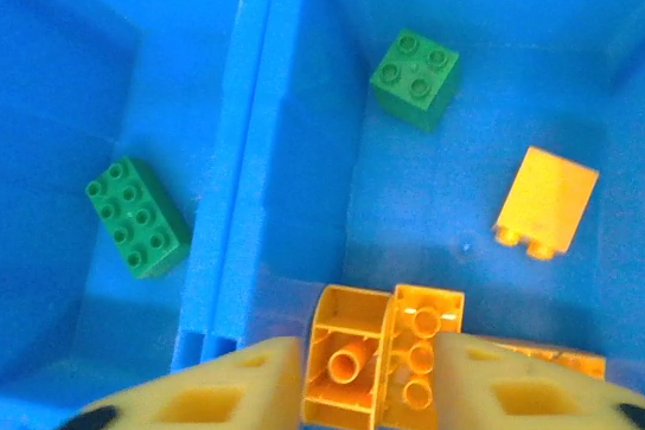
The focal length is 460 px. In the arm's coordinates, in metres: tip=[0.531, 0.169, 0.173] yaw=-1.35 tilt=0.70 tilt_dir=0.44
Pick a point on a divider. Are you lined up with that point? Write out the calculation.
Divider: at (267, 109)
Going straight down, the gripper lands at: (414, 321)
Offset right in the picture ~ -0.038 m
Offset up in the picture ~ 0.070 m
Picture right, in the arm's axes = (cos(yaw), sin(yaw)) = (cos(-1.35), sin(-1.35)) = (0.219, -0.976)
Picture up, in the arm's axes = (-sin(yaw), cos(yaw)) = (0.976, 0.219)
Move = offset right * picture right + offset up * picture up = -0.038 * (0.219, -0.976) + 0.070 * (0.976, 0.219) = (0.060, 0.052) m
Target = tip + move = (0.531, 0.169) + (0.060, 0.052) = (0.591, 0.221) m
Length of the move = sqrt(0.060**2 + 0.052**2) = 0.079 m
Lined up (within 0.02 m)? 0.079 >= 0.02, so no
